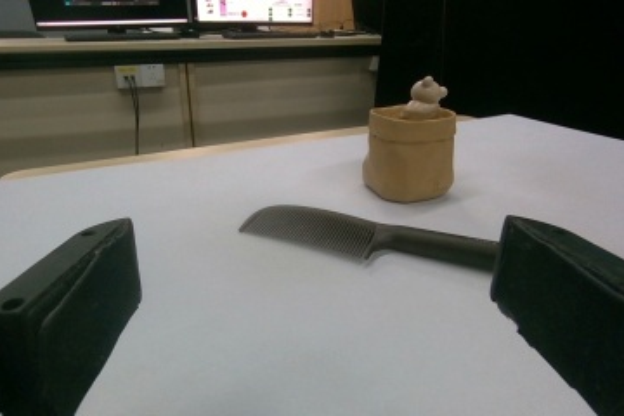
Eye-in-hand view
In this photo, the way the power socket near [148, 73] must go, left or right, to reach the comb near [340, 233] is right.
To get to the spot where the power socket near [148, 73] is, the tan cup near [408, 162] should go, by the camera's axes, 23.1 inches left, 17.7 inches up and 40.7 inches forward.
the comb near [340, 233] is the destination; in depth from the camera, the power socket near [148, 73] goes closer
